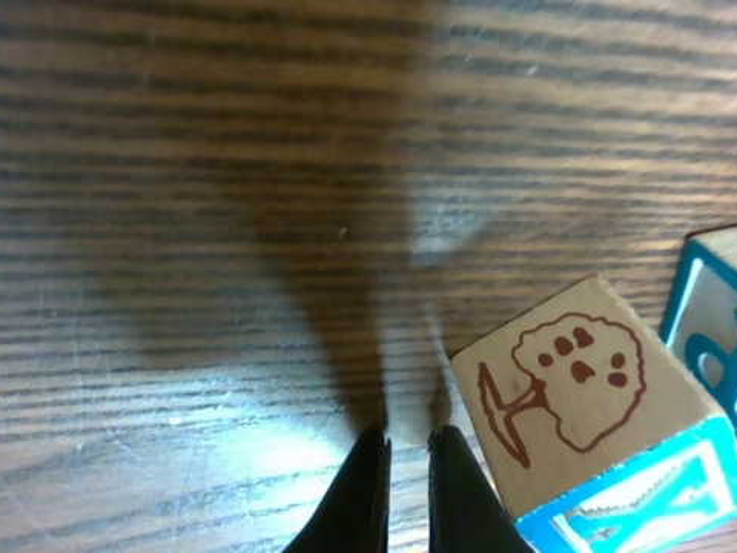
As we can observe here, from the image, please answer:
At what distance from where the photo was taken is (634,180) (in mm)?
71

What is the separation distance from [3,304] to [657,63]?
0.092 m

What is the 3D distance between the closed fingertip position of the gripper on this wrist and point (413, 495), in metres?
0.019

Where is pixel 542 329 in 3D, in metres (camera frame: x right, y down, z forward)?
(0.028, 0.009, 0.079)

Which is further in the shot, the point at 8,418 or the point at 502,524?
the point at 8,418

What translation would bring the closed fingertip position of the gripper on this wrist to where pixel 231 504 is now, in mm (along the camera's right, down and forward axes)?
(-33, 11, 6)

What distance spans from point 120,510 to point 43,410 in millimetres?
29

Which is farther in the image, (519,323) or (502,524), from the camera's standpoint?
(519,323)

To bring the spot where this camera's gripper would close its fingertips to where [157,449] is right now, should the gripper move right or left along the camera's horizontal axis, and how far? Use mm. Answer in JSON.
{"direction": "left", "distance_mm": 42}

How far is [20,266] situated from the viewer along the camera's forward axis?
0.067 meters

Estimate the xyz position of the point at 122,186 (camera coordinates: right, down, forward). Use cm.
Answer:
(-3.0, -1.1, 6.3)

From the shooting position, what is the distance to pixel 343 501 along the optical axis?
66 millimetres

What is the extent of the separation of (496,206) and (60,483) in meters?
0.088

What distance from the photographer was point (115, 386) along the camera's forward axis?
0.080 meters

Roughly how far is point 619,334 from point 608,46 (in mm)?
40

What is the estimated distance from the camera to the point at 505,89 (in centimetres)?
6.1

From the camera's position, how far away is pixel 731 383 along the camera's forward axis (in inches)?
2.85

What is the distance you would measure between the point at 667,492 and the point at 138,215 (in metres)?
0.078

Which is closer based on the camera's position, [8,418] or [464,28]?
[464,28]

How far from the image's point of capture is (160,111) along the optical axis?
58mm

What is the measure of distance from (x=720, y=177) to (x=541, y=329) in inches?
1.42

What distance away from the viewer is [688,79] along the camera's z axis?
2.49 inches

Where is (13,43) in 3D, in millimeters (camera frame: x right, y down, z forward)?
(-36, -24, 53)

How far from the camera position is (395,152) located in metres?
0.064
